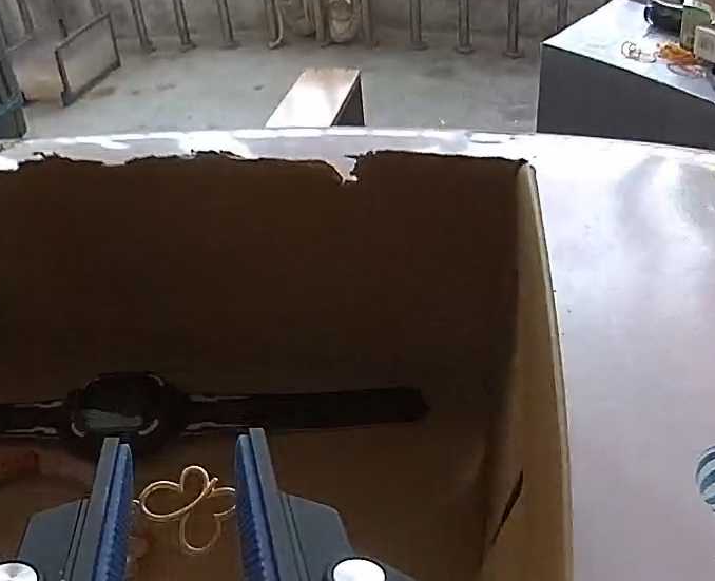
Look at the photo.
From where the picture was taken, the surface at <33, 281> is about 29.4 centimetres away.
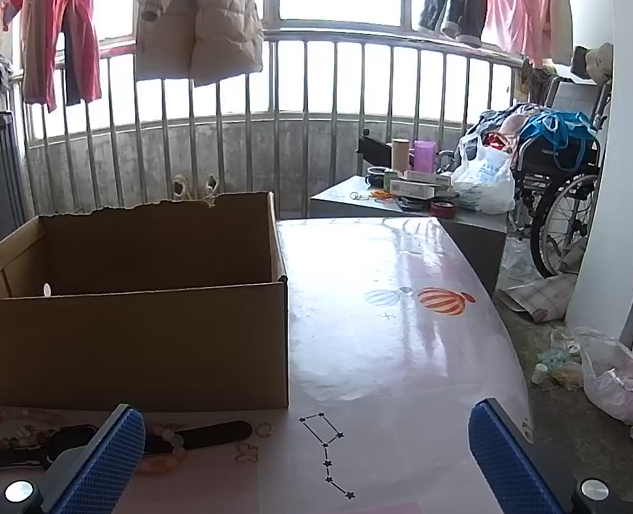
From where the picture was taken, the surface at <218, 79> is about 157.8 centimetres away.
